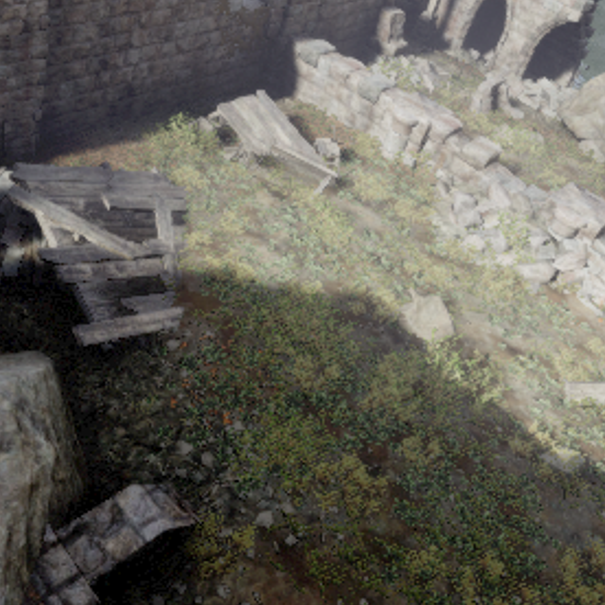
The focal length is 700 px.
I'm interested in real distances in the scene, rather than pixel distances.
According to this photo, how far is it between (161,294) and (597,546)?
7720mm

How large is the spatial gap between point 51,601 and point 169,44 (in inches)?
536

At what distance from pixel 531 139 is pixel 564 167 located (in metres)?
1.27

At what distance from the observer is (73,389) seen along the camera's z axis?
11.1m

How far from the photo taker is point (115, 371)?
37.9 ft

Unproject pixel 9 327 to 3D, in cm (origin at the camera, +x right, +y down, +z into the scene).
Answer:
(-504, 42, 1169)

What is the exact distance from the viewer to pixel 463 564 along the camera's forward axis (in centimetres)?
1057

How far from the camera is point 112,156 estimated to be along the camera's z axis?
16337 mm

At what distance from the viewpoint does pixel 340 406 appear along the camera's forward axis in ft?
39.6

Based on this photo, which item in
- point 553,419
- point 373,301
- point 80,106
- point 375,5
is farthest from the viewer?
point 375,5

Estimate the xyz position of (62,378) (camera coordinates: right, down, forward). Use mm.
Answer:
(-3880, 1185, 11157)

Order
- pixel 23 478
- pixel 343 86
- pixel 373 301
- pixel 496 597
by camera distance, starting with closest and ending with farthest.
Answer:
1. pixel 23 478
2. pixel 496 597
3. pixel 373 301
4. pixel 343 86

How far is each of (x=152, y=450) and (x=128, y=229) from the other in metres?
4.74

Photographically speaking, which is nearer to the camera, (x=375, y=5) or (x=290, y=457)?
(x=290, y=457)

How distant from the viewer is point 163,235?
1403 centimetres

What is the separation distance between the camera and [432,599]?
1009cm

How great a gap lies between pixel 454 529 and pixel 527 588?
1.09 meters

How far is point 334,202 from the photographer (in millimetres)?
15827

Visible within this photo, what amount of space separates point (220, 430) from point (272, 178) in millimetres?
7626

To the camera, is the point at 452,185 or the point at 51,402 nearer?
the point at 51,402

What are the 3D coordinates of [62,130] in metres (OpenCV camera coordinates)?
(-5.99, -4.28, 16.42)

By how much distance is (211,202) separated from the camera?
15.7 meters

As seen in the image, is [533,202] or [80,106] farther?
[533,202]
